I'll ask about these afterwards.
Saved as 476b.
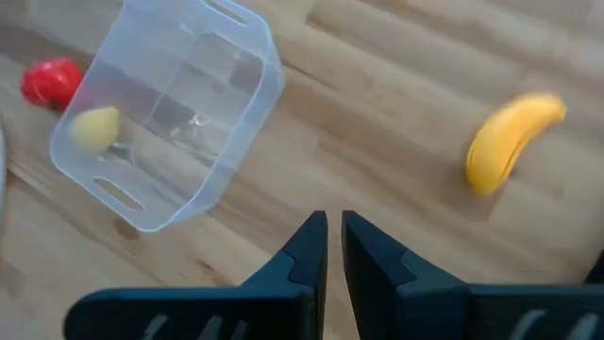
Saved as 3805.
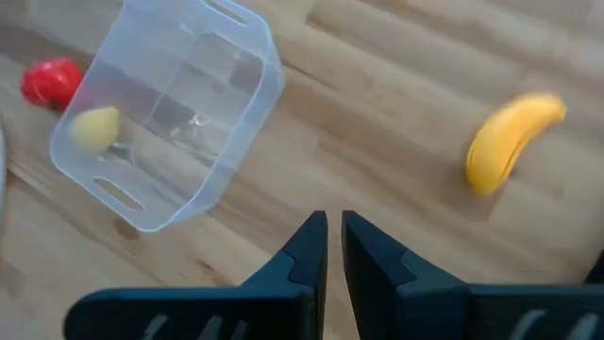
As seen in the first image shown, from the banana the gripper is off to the left.
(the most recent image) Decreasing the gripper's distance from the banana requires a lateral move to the right.
